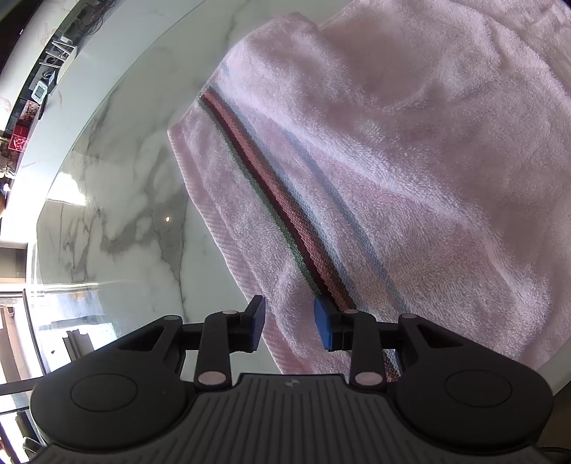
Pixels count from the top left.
Prompt: Looking at this photo, would you say the spot at pixel 418,85 is nearer to the camera than the spot at pixel 83,159?
[A] Yes
[B] No
Response: [A] Yes

Prompt: depth of the spot at pixel 115,288
[A] 11.7 cm
[B] 92.1 cm
[C] 23.3 cm
[D] 46.3 cm
Response: [C] 23.3 cm

Prompt: From where this photo was taken, how far away is the spot at pixel 326,172?
[A] 15.8 cm
[B] 27.4 cm
Response: [A] 15.8 cm

Prompt: Tell me the distance from the viewpoint to the spot at pixel 458,72.
[A] 26.8 cm
[B] 12.7 cm
Response: [B] 12.7 cm

Prompt: So how far is the spot at pixel 375,82 from the spot at pixel 83,159?
[A] 54.9 cm
[B] 26.5 cm
[C] 38.1 cm
[D] 79.1 cm
Response: [C] 38.1 cm

